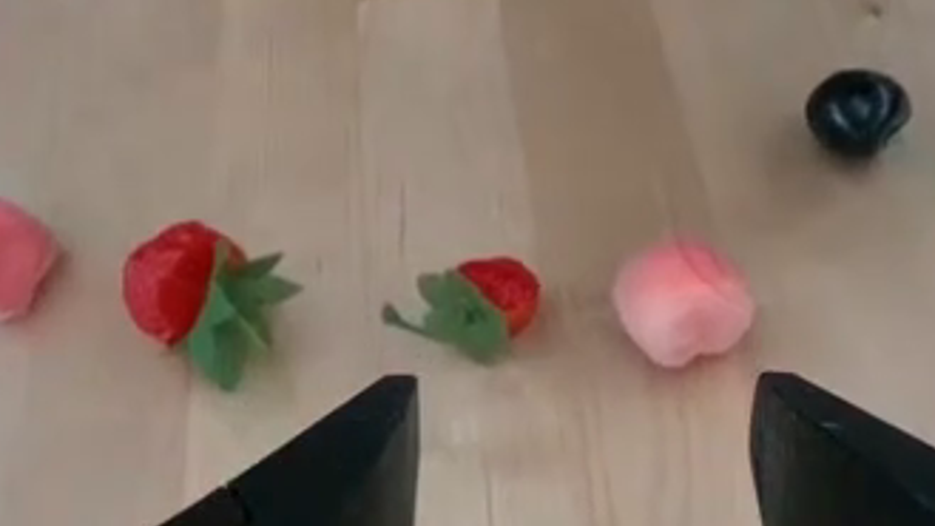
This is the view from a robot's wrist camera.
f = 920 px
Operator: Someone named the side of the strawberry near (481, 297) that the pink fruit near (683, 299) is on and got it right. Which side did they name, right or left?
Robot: Right
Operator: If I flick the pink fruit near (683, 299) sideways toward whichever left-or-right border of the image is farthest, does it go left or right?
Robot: Left
